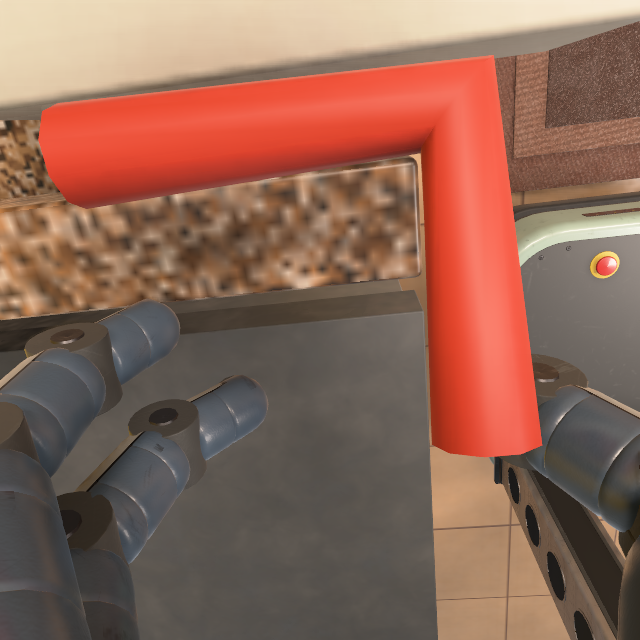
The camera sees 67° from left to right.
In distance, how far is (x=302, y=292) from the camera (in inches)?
21.88

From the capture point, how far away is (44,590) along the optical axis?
0.049 m

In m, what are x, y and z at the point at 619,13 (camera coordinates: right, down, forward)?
(0.052, -0.053, 0.083)

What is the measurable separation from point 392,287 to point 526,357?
471mm

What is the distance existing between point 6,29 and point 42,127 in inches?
1.41

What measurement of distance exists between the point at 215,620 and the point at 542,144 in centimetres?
100.3

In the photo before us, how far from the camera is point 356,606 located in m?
0.592

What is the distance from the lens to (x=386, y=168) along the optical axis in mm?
113

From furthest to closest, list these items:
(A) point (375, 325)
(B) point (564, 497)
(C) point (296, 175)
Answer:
1. (B) point (564, 497)
2. (A) point (375, 325)
3. (C) point (296, 175)

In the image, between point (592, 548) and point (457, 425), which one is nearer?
point (457, 425)

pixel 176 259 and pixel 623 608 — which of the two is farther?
pixel 176 259

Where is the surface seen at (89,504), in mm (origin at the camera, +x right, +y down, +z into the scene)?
(-42, 34, 87)

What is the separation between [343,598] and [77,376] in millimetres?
601

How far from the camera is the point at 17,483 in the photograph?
0.203 ft

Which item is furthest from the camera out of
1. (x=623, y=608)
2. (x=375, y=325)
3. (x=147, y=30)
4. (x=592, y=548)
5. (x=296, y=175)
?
(x=592, y=548)

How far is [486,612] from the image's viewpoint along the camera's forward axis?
1.532 meters

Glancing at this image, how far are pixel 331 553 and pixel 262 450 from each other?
163 mm

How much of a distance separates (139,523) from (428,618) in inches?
24.64

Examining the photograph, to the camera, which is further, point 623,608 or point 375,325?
point 375,325

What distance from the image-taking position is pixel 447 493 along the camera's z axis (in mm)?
1352

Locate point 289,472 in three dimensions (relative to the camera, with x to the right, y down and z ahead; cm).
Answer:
(-3.3, 16.4, 51.5)

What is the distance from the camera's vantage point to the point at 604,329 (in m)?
0.862

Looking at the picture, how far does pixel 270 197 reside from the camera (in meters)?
0.117
